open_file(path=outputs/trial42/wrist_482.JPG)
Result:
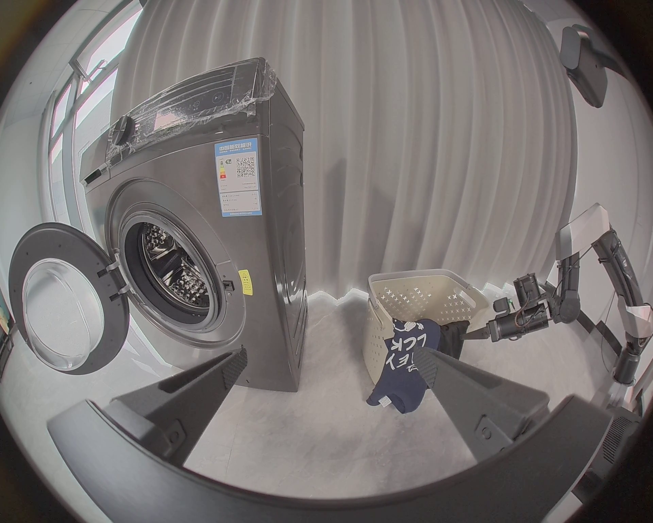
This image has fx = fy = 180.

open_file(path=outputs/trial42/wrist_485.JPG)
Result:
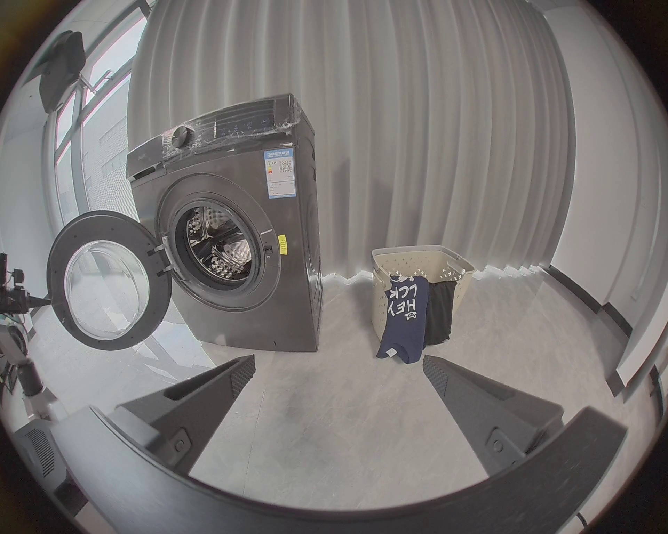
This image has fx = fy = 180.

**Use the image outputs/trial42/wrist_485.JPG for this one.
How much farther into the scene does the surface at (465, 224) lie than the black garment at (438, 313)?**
About 44.8 cm.

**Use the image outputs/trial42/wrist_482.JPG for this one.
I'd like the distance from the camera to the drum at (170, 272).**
About 53.6 cm.

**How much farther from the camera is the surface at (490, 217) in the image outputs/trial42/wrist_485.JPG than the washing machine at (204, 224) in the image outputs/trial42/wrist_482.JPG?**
73.0 cm.

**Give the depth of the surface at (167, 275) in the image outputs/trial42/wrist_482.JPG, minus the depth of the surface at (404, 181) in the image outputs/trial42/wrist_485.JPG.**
-37.0 cm.

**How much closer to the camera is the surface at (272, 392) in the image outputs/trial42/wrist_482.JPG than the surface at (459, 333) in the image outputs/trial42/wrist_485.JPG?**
20.9 cm.

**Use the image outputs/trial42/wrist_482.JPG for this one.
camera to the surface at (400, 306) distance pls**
About 66.9 cm.

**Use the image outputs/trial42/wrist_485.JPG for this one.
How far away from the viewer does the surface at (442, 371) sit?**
About 7.8 cm.

